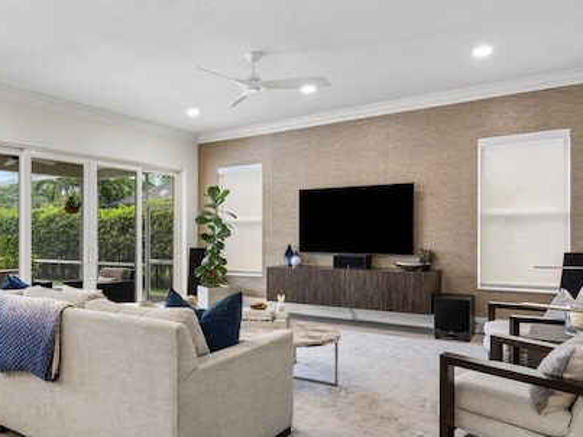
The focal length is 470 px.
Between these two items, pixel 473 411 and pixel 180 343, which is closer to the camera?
pixel 180 343

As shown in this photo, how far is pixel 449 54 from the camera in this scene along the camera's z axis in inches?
186

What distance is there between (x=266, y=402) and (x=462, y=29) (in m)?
3.43

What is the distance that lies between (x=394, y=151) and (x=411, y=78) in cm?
113

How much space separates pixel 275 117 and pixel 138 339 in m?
5.29

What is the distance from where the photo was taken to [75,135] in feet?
19.5

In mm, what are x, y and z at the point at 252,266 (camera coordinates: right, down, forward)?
(-633, 774, 7378)

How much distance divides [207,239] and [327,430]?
4656 millimetres

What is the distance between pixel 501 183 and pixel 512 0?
2.44m

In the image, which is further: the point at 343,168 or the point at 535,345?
the point at 343,168

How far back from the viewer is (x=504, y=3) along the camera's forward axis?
377cm

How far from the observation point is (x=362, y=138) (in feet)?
21.5

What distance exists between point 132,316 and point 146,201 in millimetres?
5306

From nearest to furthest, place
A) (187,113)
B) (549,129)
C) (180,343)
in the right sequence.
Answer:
(180,343), (549,129), (187,113)

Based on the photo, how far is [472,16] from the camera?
3.96 m

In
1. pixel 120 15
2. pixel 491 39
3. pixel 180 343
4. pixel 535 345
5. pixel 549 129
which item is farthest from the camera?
pixel 549 129

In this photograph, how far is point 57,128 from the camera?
5.69 m

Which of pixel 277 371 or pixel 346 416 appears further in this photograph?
pixel 346 416

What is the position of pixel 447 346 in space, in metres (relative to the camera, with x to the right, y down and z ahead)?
(1.65, 1.38, 5.15)

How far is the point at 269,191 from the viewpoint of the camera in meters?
7.22

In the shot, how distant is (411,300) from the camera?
5.71 m

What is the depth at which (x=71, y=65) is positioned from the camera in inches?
182

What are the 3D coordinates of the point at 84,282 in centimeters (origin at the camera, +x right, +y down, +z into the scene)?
(-281, 87, 605)
